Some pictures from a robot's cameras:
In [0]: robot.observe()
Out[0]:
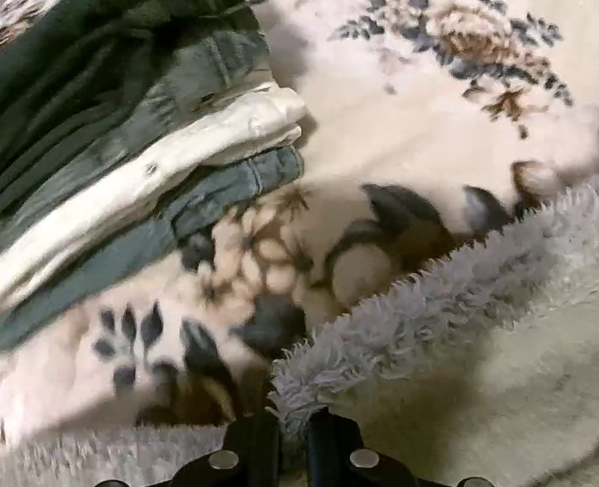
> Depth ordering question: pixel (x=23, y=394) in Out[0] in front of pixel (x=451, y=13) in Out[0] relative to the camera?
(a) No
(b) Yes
(b) Yes
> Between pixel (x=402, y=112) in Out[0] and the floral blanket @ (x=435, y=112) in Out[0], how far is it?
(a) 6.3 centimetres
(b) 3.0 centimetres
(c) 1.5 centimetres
(b) 3.0 centimetres
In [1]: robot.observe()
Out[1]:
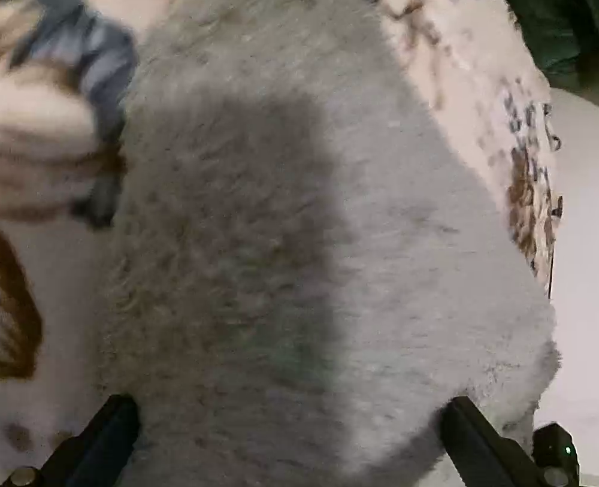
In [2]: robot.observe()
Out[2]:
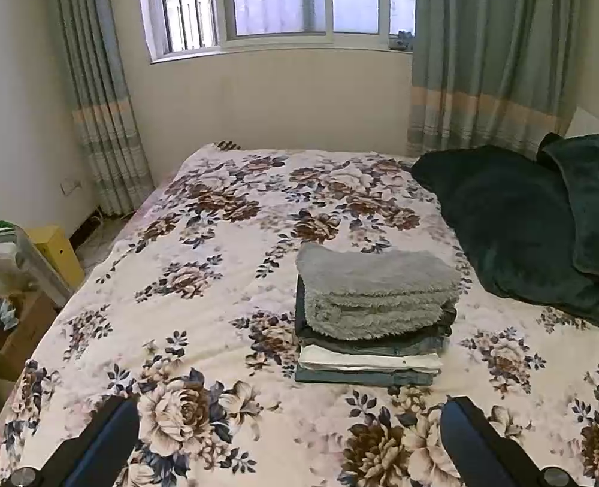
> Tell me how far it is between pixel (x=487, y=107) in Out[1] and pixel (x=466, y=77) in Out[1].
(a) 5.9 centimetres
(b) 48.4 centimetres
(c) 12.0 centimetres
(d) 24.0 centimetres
(a) 5.9 centimetres
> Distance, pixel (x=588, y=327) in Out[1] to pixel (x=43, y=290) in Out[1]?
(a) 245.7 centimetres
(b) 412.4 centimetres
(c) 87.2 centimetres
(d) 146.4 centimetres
(c) 87.2 centimetres
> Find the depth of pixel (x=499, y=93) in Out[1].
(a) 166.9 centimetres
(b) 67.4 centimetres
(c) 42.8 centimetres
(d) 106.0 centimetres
(c) 42.8 centimetres
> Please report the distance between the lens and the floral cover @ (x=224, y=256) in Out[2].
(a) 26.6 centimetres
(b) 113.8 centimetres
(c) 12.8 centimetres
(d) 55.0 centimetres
(b) 113.8 centimetres
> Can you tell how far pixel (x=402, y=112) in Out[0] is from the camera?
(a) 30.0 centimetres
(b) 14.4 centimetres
(a) 30.0 centimetres
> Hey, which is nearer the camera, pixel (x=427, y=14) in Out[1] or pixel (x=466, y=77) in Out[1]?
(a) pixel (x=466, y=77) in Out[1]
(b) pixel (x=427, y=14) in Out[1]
(b) pixel (x=427, y=14) in Out[1]
